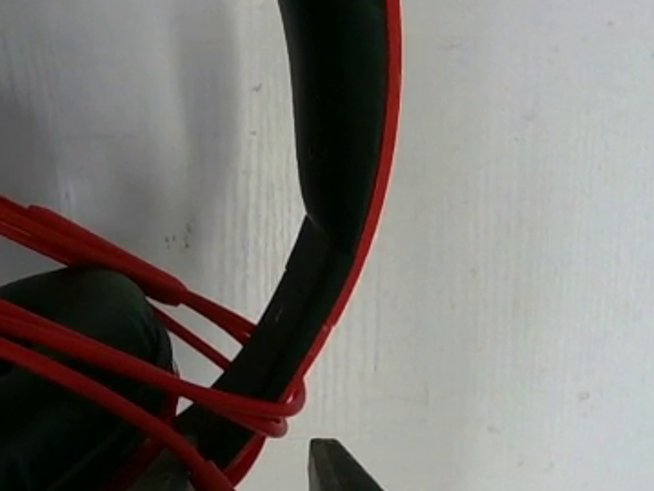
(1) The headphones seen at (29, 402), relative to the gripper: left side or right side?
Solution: Left.
